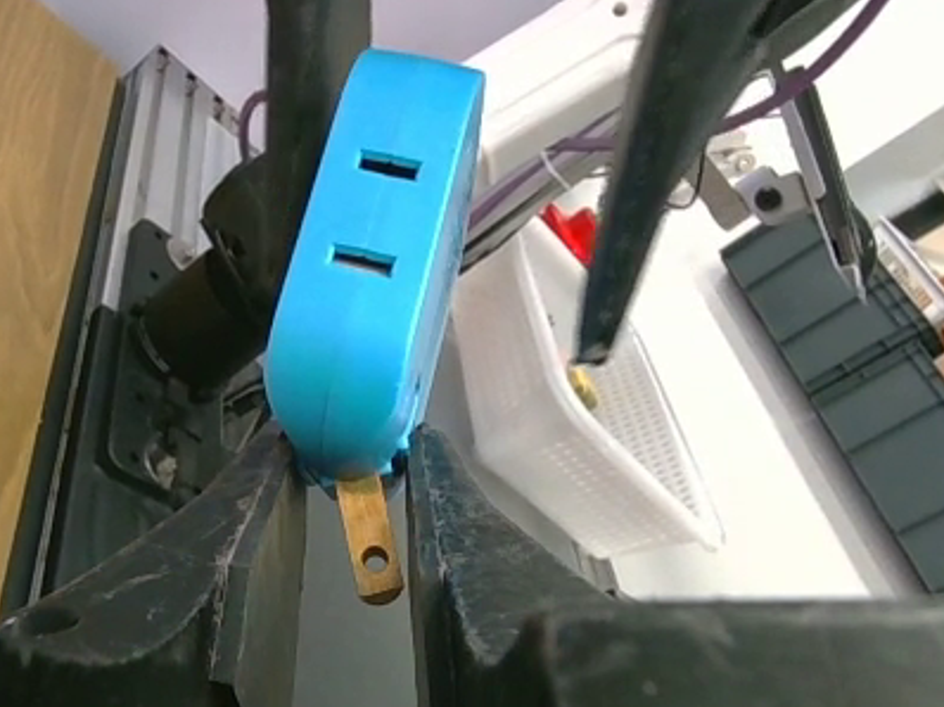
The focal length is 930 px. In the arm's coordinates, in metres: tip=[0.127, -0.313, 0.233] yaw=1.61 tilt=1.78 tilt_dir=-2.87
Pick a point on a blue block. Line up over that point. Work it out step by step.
Blue block: pixel (356, 335)
Going straight down, the gripper lands at: (357, 439)
Offset right in the picture ≈ -0.027 m
Offset up in the picture ≈ -0.027 m (as if seen from straight overhead; perspective puts the point's pixel above the landing spot)
Picture right, in the arm's axes = (cos(yaw), sin(yaw)) = (cos(1.61), sin(1.61)) = (-0.039, 0.999)
Picture up, in the arm's axes = (-sin(yaw), cos(yaw)) = (-0.999, -0.039)
Move = offset right × picture right + offset up × picture up = -0.027 × (-0.039, 0.999) + (-0.027) × (-0.999, -0.039) = (0.028, -0.026) m
Target = tip + move = (0.127, -0.313) + (0.028, -0.026) = (0.155, -0.339) m
Distance to move = √(0.028² + (-0.026)²) = 0.038 m
Lined up before the move (within 0.02 m)? 0.038 ≥ 0.02, so no
